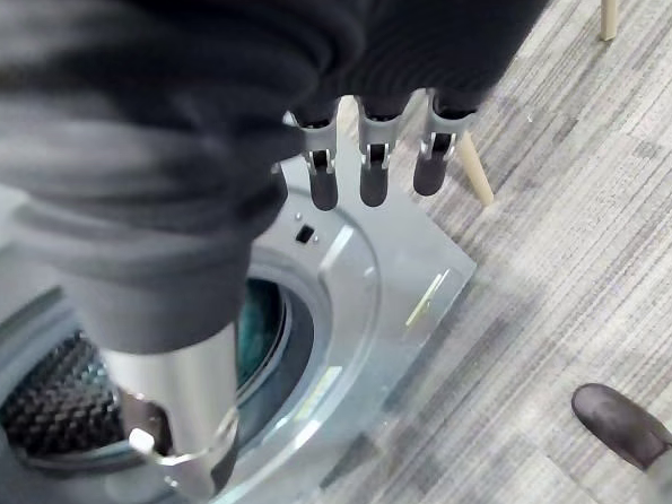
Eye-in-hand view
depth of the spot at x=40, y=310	219mm.
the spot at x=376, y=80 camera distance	85mm.
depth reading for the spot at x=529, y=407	539mm.
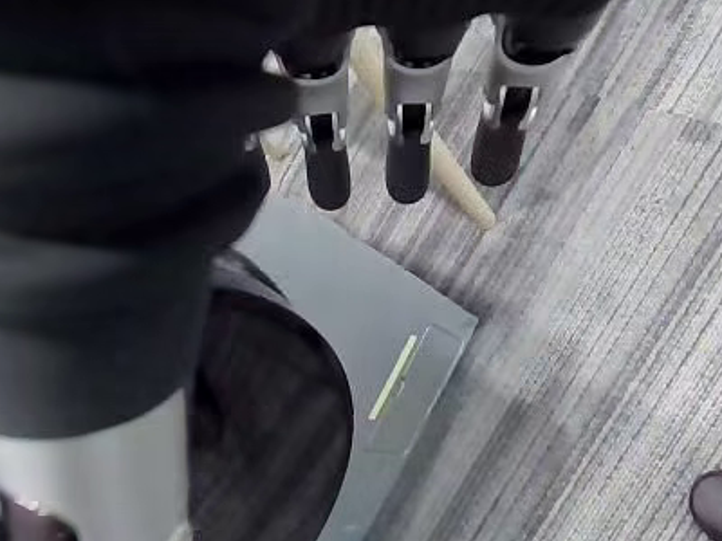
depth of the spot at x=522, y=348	627mm.
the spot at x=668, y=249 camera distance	601mm.
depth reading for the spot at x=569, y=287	629mm.
